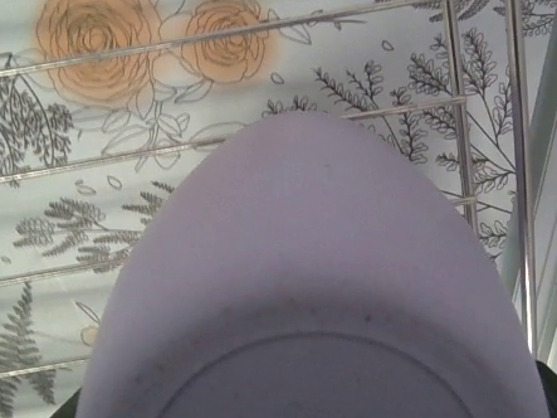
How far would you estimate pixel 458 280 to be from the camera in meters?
0.070

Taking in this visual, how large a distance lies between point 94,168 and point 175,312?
5.32 inches

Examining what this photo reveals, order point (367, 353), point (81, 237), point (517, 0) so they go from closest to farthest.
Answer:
point (367, 353) < point (517, 0) < point (81, 237)

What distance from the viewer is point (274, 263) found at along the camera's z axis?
0.064m

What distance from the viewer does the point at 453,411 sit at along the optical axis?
63 millimetres

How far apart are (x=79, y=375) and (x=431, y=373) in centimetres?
17.5

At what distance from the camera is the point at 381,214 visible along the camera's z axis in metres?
0.074

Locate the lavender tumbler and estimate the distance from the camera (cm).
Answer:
[312, 315], 6.1 cm

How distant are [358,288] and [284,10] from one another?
13.3 cm

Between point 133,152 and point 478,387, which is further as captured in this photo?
point 133,152

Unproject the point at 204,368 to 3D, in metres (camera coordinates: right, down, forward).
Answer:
(-0.008, 0.018, 0.063)

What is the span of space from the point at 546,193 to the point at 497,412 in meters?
0.142

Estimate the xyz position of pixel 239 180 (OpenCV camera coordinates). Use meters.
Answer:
(-0.006, -0.004, 0.083)

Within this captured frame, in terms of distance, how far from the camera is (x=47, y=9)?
6.90 inches

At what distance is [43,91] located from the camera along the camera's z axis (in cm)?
18.1

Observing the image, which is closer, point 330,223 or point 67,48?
point 330,223

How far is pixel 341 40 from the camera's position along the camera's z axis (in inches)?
6.88

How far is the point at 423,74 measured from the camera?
177 mm
